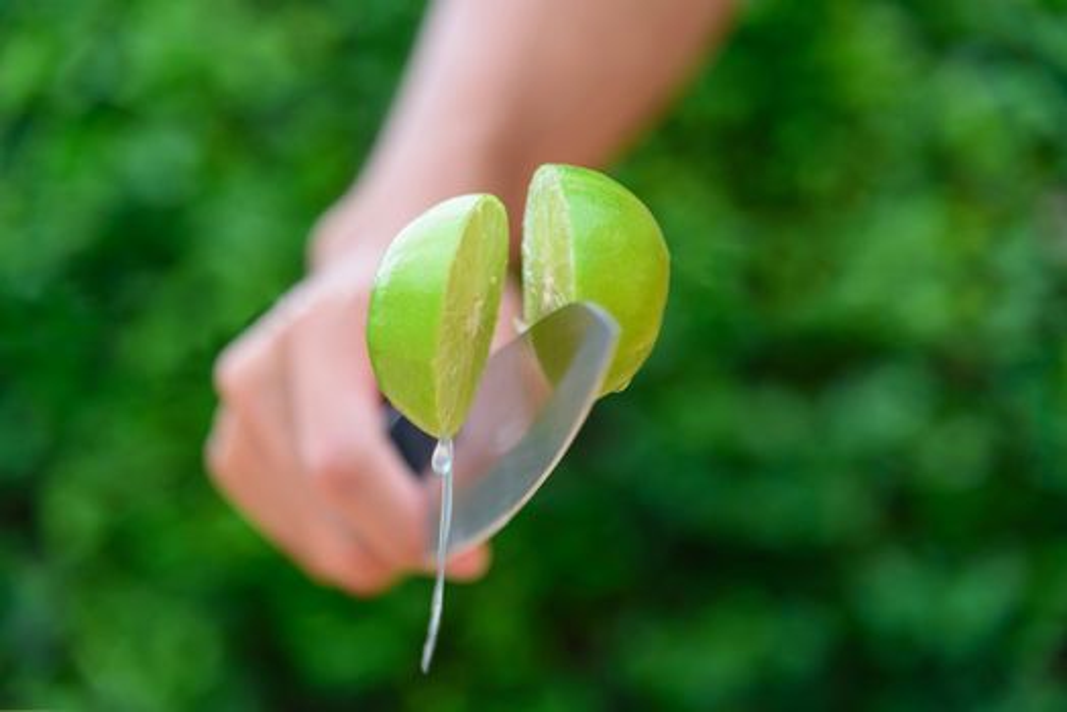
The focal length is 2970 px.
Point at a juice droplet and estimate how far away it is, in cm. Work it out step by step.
Location: (442, 546)
Opposite edges: (426, 672), (446, 438)
Apparent size = √((446 - 426)² + (672 - 438)²) = 235 px
Physical size ≈ 4.7 cm
Distance = focal length · physical size / apparent size = 2970 · 4.7 / 235 = 59.4 cm
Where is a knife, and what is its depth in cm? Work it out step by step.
Location: (518, 422)
Opposite edges: (426, 552), (601, 310)
Apparent size = √((601 - 426)² + (552 - 310)²) = 299 px
Physical size ≈ 6.5 cm
Distance = focal length · physical size / apparent size = 2970 · 6.5 / 299 = 64.6 cm
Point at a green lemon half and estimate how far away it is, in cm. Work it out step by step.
Location: (438, 310)
Opposite edges: (414, 422), (463, 196)
Apparent size = √((463 - 414)² + (422 - 196)²) = 231 px
Physical size ≈ 4.5 cm
Distance = focal length · physical size / apparent size = 2970 · 4.5 / 231 = 57.9 cm
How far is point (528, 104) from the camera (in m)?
0.917
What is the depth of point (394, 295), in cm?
58.2
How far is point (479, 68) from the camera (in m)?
0.903
